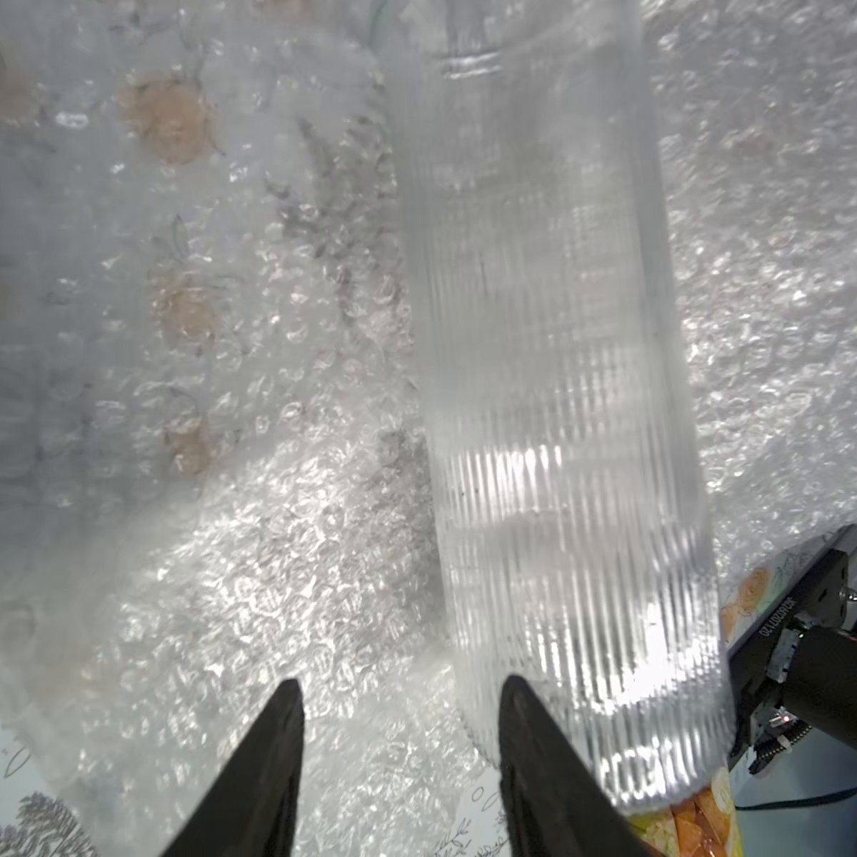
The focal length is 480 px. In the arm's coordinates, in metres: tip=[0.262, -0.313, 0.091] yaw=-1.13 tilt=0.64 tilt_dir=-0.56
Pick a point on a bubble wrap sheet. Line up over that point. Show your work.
Bubble wrap sheet: at (52, 230)
Where the gripper would land: (280, 569)
Error right in the image ≈ -0.052 m
Error up in the image ≈ 0.090 m
Image right, in the arm's axes = (cos(yaw), sin(yaw)) = (cos(-1.13), sin(-1.13)) = (0.427, -0.904)
Image up, in the arm's axes = (-sin(yaw), cos(yaw)) = (0.904, 0.427)
Move = error right × image right + error up × image up = -0.052 × (0.427, -0.904) + 0.090 × (0.904, 0.427) = (0.059, 0.085) m
Target = tip + move = (0.262, -0.313) + (0.059, 0.085) = (0.321, -0.228) m
Distance to move = √(0.059² + 0.085²) = 0.103 m
Lined up before moving (within 0.02 m)? 0.103 ≥ 0.02, so no
